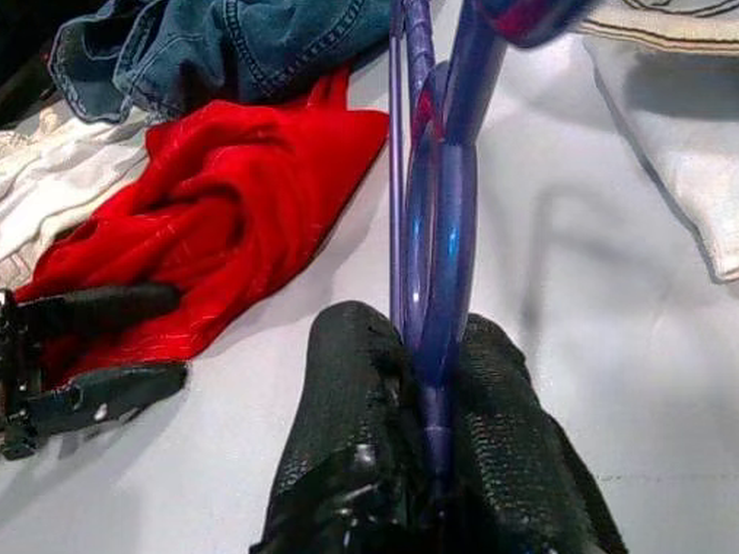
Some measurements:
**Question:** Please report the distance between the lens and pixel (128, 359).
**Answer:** 12.0 in

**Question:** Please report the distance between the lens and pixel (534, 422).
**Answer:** 2.6 in

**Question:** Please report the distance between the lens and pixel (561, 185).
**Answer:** 9.5 in

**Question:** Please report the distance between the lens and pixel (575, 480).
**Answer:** 2.5 in

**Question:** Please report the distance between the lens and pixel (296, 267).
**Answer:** 11.4 in

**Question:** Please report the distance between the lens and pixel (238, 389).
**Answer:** 10.2 in

